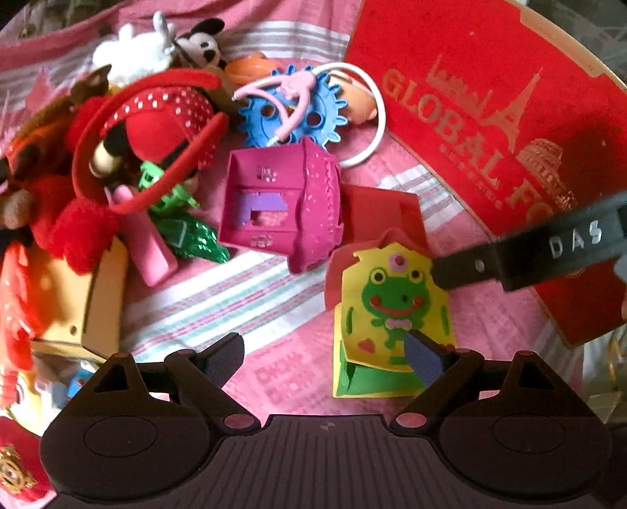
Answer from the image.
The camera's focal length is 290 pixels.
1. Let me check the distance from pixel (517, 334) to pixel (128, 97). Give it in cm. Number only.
44.5
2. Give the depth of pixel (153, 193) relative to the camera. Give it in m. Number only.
0.168
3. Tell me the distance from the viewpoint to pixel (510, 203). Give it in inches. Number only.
10.8
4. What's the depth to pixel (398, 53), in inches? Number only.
11.2
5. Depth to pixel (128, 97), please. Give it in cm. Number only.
18.0
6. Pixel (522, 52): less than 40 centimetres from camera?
yes
